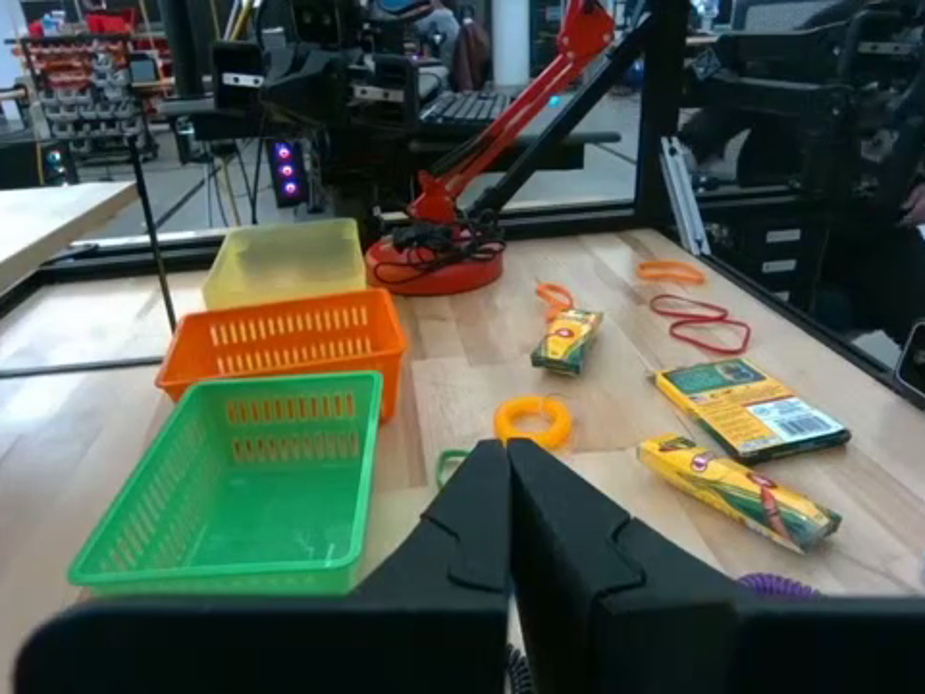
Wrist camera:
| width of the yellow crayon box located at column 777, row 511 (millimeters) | 25 |
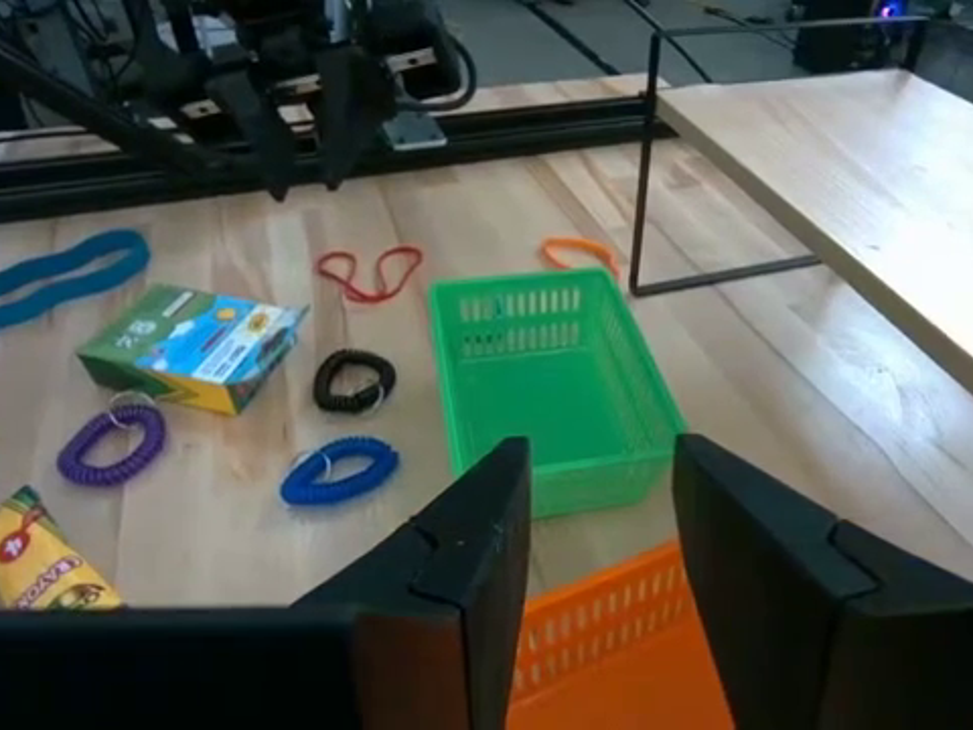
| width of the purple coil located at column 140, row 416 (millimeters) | 55 |
